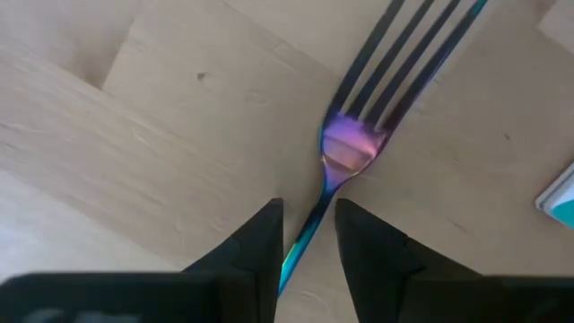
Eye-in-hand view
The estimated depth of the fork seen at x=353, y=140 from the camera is 3.7 inches.
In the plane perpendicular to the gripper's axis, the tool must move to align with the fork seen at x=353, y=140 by 0.4 inches to the right and 1.2 inches up.
